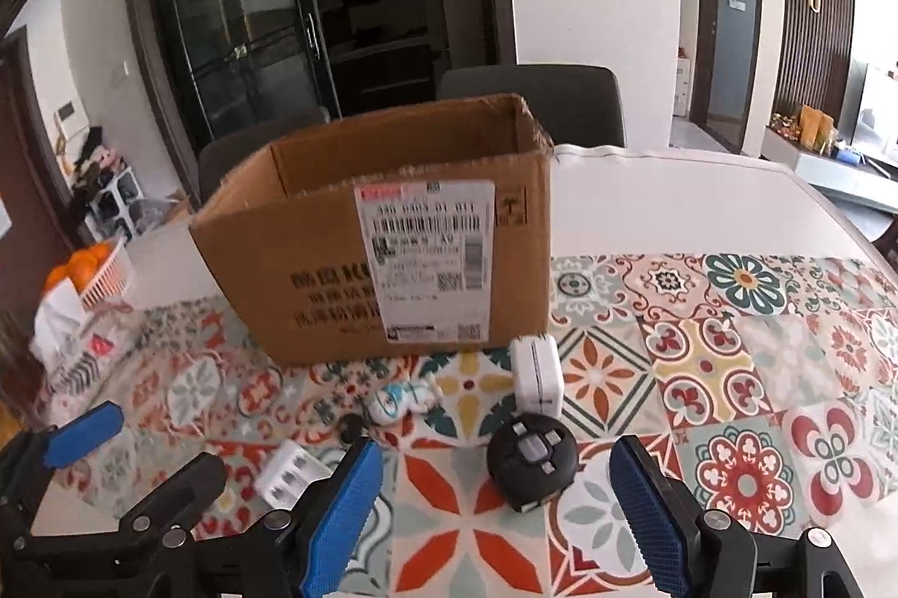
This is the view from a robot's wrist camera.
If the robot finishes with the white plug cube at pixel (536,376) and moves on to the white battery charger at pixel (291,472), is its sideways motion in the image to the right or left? left
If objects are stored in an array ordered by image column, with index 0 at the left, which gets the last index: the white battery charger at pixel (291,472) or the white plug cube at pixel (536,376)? the white plug cube
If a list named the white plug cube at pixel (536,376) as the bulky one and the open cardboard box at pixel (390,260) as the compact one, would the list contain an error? yes
